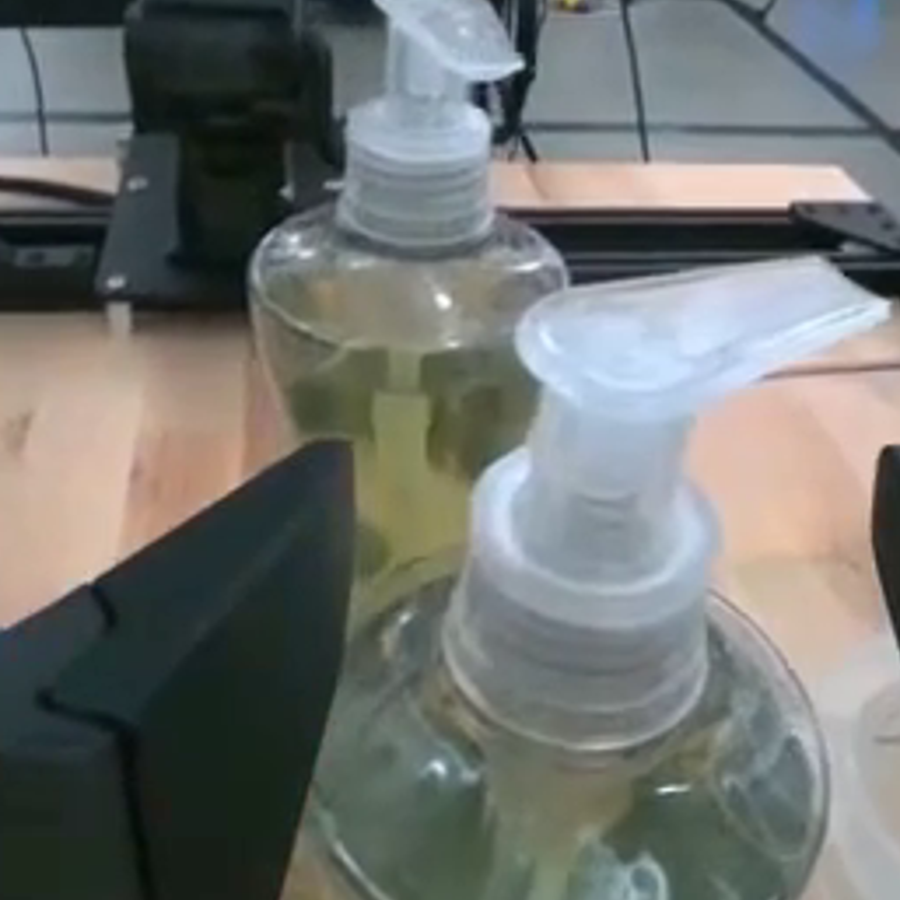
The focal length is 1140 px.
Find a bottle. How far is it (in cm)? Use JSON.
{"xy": [404, 274], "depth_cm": 21.1}
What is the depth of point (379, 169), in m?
0.208
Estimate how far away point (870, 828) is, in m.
0.182
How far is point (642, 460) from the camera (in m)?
0.115
